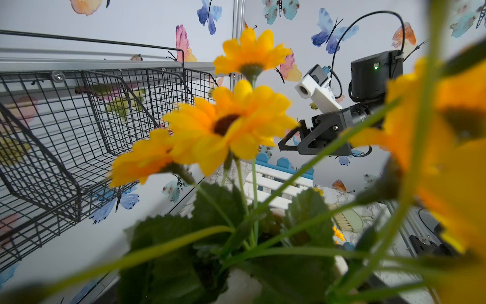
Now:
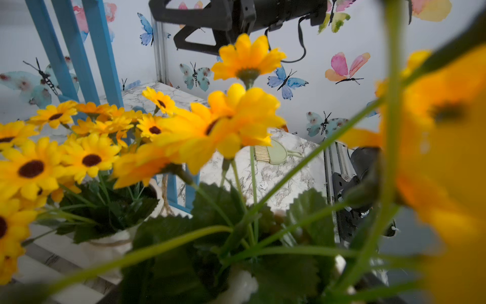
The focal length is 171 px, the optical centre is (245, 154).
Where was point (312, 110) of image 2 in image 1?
[371, 175]
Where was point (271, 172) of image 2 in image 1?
hidden
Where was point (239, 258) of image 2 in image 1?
on the gripper
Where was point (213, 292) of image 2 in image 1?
on the gripper
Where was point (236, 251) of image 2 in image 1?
on the gripper
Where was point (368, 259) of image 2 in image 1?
on the gripper
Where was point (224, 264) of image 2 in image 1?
on the gripper
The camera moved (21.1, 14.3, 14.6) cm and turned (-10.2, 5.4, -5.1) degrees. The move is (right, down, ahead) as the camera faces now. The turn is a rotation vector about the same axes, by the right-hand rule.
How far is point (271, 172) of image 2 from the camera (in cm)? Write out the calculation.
In image 1: hidden, so can't triangulate
Depth ≈ 44.7 cm
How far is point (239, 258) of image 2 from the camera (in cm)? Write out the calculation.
In image 1: it moves with the camera, so can't triangulate
Depth ≈ 7.8 cm
